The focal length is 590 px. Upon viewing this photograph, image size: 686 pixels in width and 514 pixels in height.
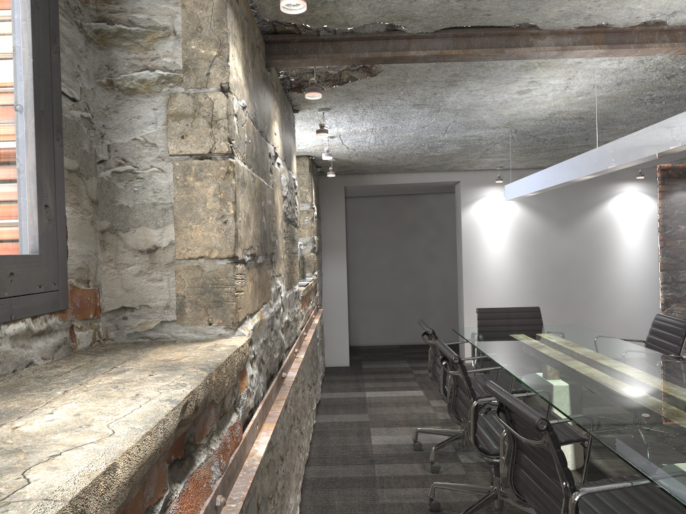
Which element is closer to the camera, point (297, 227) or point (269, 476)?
point (269, 476)

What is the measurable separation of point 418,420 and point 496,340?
1121 mm

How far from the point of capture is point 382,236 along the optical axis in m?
7.99

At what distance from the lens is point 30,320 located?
124 centimetres

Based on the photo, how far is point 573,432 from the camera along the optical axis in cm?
262

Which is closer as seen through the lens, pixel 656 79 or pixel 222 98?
pixel 222 98

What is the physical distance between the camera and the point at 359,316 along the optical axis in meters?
8.00

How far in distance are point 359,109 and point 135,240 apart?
227 cm

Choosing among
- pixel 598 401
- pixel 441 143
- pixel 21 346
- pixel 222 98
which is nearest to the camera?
pixel 21 346

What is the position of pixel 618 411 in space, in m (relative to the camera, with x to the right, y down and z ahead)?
(0.96, 0.54, 2.08)

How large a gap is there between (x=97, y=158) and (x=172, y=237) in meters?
0.28

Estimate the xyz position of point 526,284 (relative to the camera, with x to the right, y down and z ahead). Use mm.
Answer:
(2047, 302, 6614)

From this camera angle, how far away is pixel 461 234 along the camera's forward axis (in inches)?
260

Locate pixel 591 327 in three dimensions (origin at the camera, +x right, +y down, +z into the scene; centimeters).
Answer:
(277, 79, 661)

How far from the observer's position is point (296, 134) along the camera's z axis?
4.31 meters

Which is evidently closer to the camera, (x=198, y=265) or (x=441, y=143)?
(x=198, y=265)

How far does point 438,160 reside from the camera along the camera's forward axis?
577cm

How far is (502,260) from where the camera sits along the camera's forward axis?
6.61 metres

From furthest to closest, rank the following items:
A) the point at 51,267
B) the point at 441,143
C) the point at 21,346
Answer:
the point at 441,143
the point at 51,267
the point at 21,346

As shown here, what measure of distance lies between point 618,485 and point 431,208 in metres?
6.55

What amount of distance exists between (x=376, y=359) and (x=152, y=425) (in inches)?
249

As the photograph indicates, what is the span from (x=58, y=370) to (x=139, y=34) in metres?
0.90

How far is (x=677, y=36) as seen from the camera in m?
2.37
